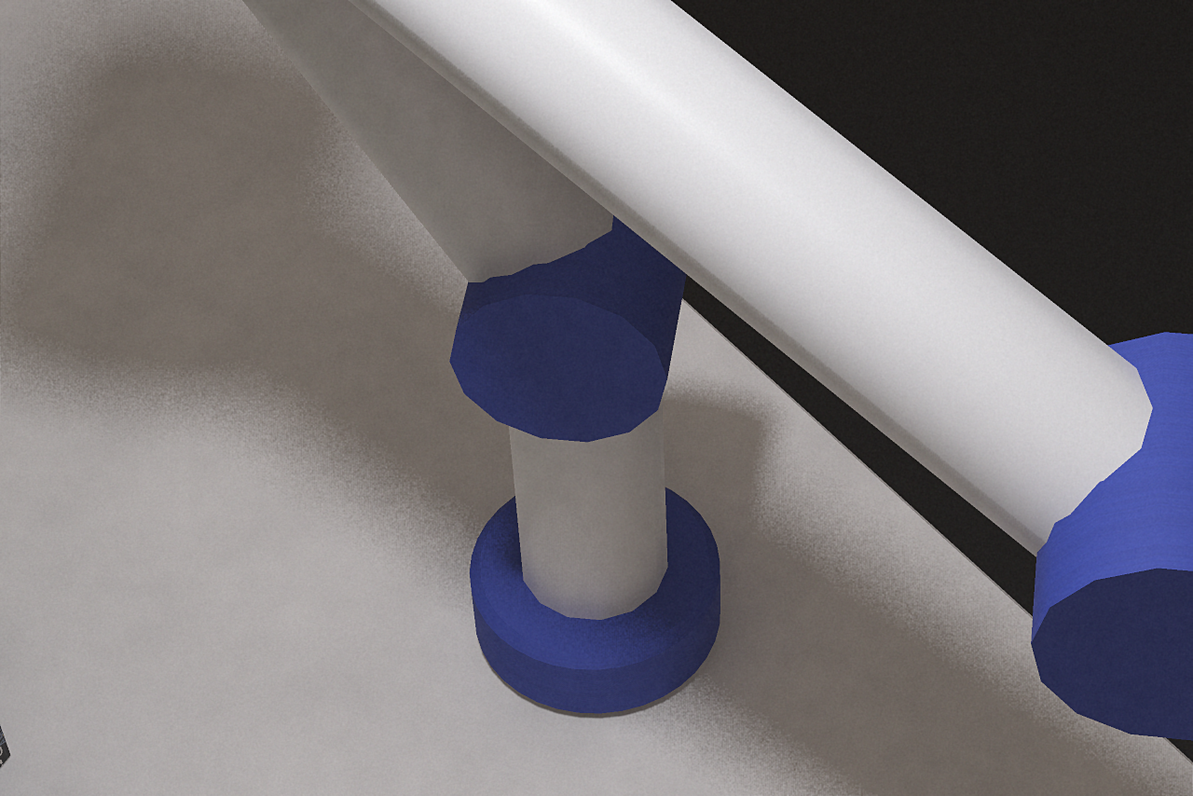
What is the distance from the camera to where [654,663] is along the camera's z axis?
1.016 m

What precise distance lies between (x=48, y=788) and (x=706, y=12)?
4.203ft

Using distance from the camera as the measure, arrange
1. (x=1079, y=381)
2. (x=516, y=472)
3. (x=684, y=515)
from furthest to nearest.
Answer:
(x=684, y=515) > (x=516, y=472) > (x=1079, y=381)

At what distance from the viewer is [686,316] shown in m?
1.163

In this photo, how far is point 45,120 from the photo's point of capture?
4.122ft

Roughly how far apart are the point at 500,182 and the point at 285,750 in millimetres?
267

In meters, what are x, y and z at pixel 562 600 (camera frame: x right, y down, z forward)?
(-0.012, 0.073, 1.015)

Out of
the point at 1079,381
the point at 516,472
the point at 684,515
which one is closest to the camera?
the point at 1079,381

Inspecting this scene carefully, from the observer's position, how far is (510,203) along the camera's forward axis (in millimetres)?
871

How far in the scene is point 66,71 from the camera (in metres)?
1.277

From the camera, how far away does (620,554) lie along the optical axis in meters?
0.995

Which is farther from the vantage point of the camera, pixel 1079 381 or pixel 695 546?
pixel 695 546

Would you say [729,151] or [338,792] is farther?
[338,792]

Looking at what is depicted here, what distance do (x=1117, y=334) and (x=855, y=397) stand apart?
1.270 metres

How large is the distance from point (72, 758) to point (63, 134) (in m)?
0.333

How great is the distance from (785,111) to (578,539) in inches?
11.61

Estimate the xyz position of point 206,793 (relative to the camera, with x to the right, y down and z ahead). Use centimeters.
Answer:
(-14.0, 14.2, 101.9)

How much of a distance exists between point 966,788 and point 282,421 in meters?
0.314

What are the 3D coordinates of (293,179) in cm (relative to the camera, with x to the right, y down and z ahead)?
(-13.1, -9.4, 122.6)

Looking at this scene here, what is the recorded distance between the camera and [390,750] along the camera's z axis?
40.47 inches

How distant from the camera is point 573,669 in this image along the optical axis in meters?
1.011

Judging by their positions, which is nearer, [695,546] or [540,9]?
[540,9]

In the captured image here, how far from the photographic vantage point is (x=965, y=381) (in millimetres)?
701
